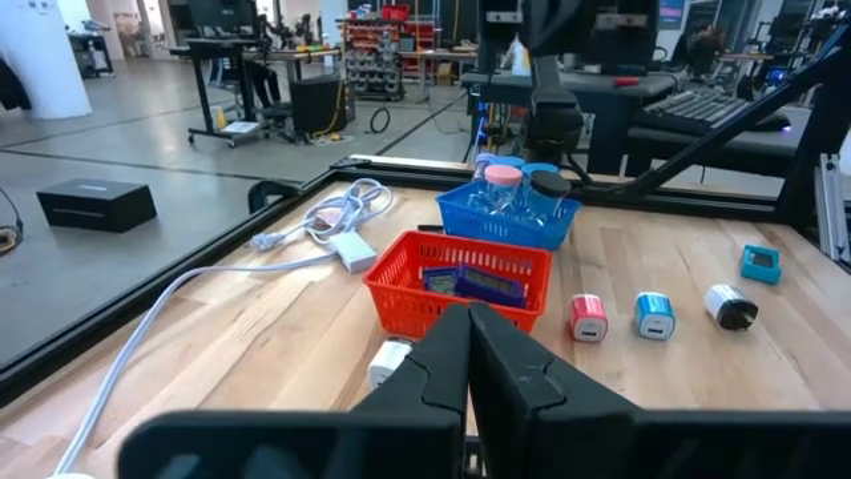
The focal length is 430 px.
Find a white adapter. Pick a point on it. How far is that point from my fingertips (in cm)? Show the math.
Where the fingertips would meet: pixel (469, 318), depth ≈ 11.0 cm
White adapter: pixel (396, 343), depth ≈ 33.8 cm
Forward = object depth - fingertip depth = 33.8 - 11.0 = 22.8 cm
Right of the fingertips ≈ -3.6 cm
Down from the fingertips ≈ 6.0 cm
Distance = √(forward² + right² + down²) = √(22.8² + (-3.6)² + 6.0²) = 23.8 cm
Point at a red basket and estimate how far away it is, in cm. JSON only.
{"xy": [408, 306], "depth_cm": 36.6}
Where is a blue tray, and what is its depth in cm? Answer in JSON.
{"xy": [468, 224], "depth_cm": 53.1}
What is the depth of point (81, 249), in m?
2.43
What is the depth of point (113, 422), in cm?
30.3
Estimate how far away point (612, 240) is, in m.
0.58
